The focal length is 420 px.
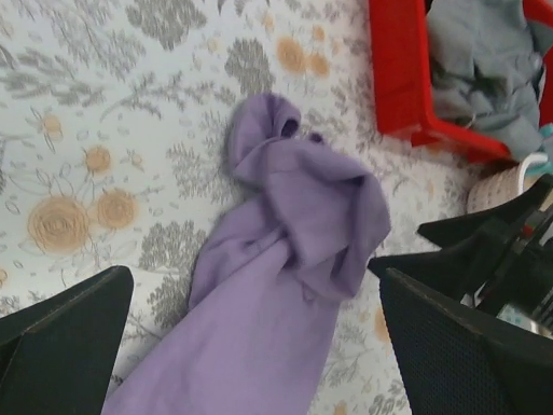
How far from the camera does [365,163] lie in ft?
1.65

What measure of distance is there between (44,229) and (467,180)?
1.917 ft

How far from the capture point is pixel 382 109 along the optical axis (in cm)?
51.9

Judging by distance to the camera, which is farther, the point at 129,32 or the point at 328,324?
the point at 328,324

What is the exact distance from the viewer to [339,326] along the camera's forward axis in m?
0.44

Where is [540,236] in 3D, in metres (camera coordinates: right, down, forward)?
(0.165, 0.018, 0.268)

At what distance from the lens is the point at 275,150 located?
363 millimetres

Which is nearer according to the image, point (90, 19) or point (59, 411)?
point (59, 411)

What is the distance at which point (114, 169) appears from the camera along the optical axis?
0.31 meters

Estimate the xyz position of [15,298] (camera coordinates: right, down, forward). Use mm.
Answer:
(-168, 58, 260)

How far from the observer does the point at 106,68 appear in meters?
0.32

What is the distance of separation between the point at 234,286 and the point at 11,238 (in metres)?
0.16

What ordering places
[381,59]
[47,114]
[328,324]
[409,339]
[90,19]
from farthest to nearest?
[381,59] → [328,324] → [90,19] → [47,114] → [409,339]

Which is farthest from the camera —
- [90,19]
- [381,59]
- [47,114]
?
[381,59]

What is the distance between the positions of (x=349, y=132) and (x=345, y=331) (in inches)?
8.75

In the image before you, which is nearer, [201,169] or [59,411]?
[59,411]

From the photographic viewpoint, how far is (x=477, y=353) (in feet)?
0.28

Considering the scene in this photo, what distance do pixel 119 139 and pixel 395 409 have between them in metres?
0.41

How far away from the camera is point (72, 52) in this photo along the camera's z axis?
0.31 metres

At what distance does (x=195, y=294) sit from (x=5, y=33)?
0.23m

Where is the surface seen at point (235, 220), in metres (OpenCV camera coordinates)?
(-0.036, 0.011, 0.365)

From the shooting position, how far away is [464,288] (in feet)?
0.91

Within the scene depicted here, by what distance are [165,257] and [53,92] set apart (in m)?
0.14
